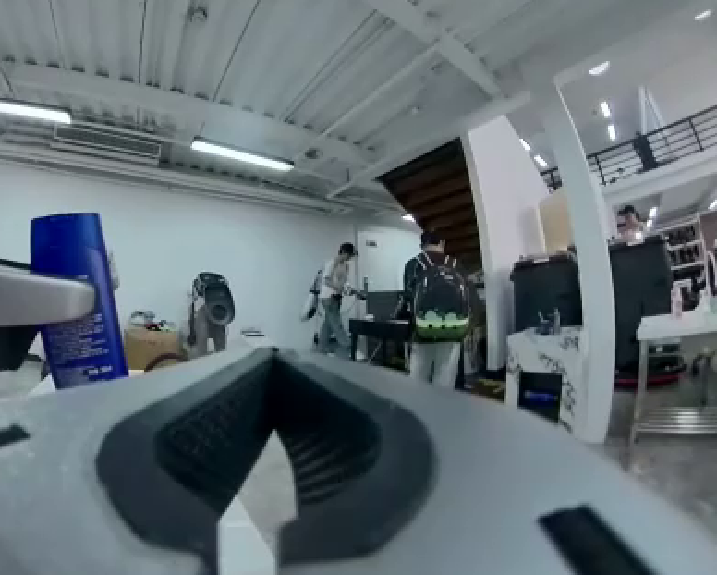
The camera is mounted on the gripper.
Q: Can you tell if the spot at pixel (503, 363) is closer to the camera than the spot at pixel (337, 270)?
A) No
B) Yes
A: B
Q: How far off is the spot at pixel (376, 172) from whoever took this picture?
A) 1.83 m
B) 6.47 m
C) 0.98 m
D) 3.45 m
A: D
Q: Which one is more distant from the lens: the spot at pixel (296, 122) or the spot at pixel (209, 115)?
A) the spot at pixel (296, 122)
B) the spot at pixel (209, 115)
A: A
